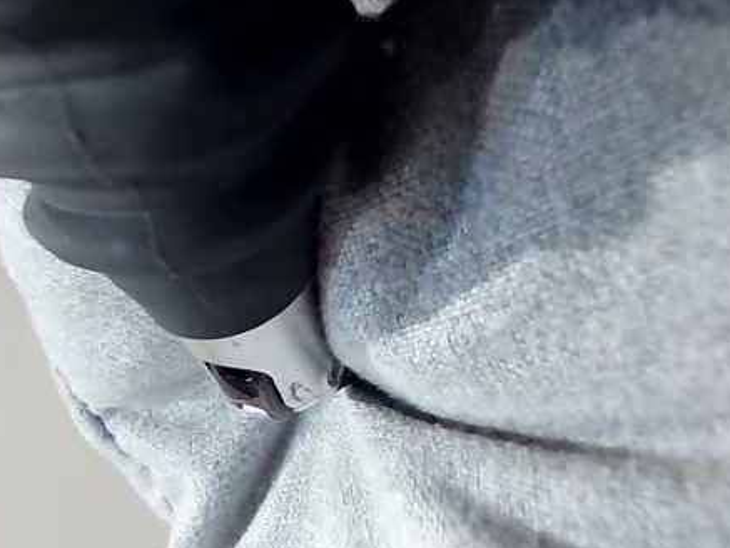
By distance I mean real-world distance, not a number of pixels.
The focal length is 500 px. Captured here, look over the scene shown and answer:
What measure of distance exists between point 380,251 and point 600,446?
40 millimetres

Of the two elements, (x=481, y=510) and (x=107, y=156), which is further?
(x=481, y=510)

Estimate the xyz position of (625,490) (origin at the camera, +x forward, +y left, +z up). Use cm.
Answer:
(6.7, -3.3, -2.7)

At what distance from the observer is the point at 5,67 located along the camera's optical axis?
0.147 feet

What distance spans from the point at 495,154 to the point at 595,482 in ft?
0.149

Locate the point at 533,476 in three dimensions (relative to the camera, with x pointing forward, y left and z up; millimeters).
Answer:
(73, -23, -28)

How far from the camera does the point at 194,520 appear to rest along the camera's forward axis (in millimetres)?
118

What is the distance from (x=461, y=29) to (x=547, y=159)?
0.022m

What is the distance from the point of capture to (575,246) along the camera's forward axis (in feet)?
0.211

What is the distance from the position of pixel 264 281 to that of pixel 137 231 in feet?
0.060

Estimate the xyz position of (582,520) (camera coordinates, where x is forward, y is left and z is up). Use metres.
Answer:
(0.069, -0.028, -0.032)

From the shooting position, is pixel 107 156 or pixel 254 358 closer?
pixel 107 156

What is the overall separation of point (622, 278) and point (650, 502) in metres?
0.028

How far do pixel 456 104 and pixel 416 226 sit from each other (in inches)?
0.70

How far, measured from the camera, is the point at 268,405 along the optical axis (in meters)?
0.096

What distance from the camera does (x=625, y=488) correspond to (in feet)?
0.220

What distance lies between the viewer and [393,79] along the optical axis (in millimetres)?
73

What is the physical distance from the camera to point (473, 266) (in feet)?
0.231

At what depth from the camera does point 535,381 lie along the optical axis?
70 millimetres

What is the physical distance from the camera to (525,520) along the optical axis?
7.2 cm
